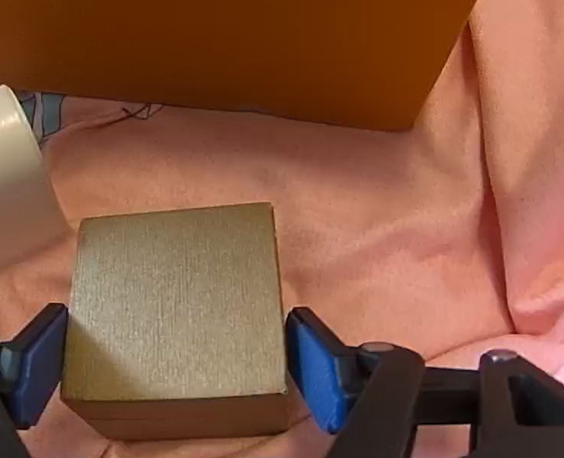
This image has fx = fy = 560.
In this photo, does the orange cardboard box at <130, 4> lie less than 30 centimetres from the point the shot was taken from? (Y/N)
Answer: Y
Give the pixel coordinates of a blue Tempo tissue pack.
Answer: I can't tell, because I don't see any blue Tempo tissue pack.
